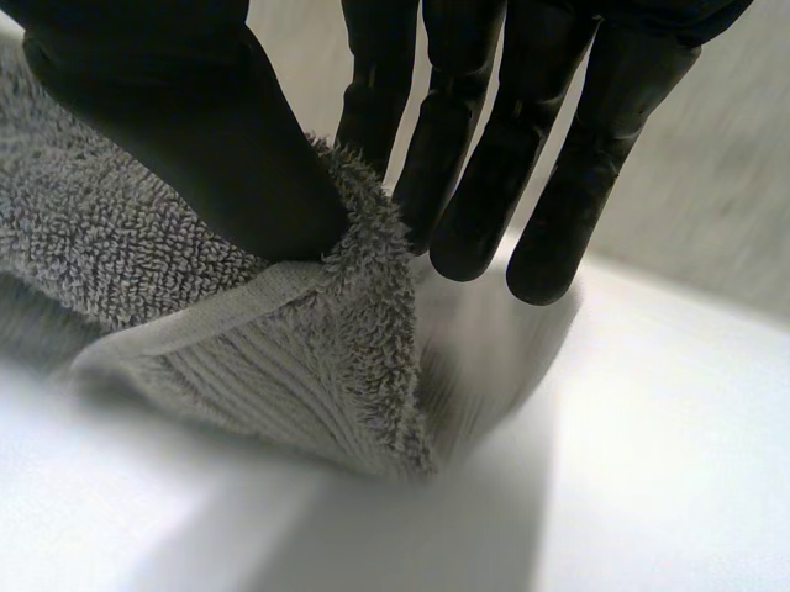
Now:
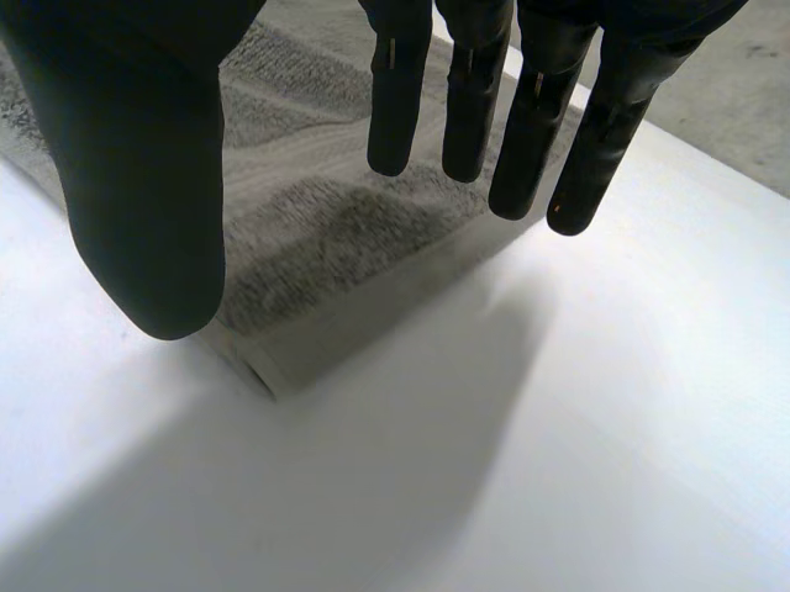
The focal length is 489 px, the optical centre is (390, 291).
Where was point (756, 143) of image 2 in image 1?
[754, 288]
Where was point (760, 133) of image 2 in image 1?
[756, 279]
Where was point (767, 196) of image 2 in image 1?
[788, 339]
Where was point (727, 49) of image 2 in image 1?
[701, 211]
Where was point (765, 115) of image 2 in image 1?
[755, 263]
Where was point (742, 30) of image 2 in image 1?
[709, 194]
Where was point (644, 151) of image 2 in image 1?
[659, 314]
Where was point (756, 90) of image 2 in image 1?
[738, 243]
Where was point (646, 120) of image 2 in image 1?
[642, 279]
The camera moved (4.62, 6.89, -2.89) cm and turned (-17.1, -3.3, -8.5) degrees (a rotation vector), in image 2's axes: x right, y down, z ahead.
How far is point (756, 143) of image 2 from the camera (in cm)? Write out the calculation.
Same point in image 1: (754, 288)
Lens distortion: small
Without the rotation = (754, 288) rotated by (17.1, 3.3, 8.5) degrees = (820, 196)
Shift in x = 820 − 756 = 64 px
Pixels from centre = 820 − 390 = 430 px
Depth = (focal length × move right − pixels from centre × move ahead) / shift = (489 × 4.62 − 430 × (-2.89)) / 64 = (2259.18 − (-1242.7)) / 64 = 3501.88 / 64 = 54.7 cm
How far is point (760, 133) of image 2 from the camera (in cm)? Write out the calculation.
Same point in image 1: (756, 279)
Lens distortion: small
Without the rotation = (756, 279) rotated by (17.1, 3.3, 8.5) degrees = (826, 187)
Shift in x = 826 − 760 = 66 px
Pixels from centre = 826 − 390 = 436 px
Depth = (focal length × move right − pixels from centre × move ahead) / shift = (489 × 4.62 − 436 × (-2.89)) / 66 = (2259.18 − (-1260.04)) / 66 = 3519.22 / 66 = 53.3 cm
